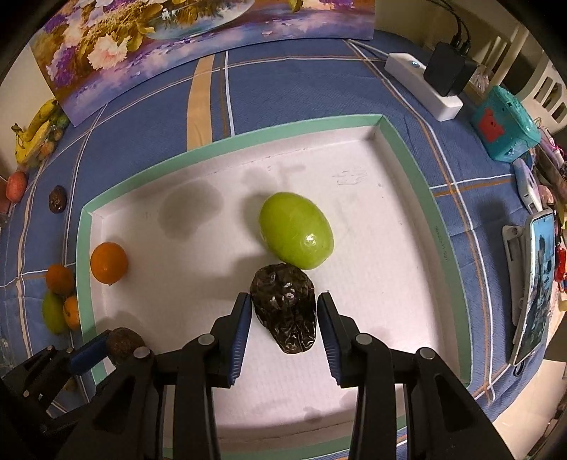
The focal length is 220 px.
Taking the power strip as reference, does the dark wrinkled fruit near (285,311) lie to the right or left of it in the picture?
left
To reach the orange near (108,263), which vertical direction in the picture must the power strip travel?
down
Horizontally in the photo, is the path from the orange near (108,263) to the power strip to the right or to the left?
right
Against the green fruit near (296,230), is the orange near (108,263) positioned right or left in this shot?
left
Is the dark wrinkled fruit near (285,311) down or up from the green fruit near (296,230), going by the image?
down
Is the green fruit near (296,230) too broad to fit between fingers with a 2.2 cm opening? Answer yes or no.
Yes.
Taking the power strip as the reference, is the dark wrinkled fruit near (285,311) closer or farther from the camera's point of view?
closer
